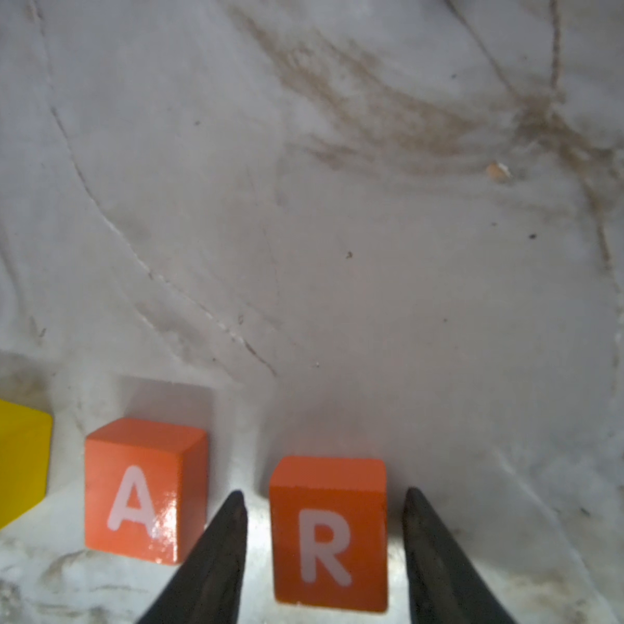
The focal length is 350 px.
How much distance separates the camera from the block seen at (327,492)?
A) 8.7 centimeters
B) 4.6 centimeters
A
sideways and vertical correction to aim the gripper at the block seen at (327,492)? I need it in centimeters.
0.0 centimeters right, 1.1 centimeters up
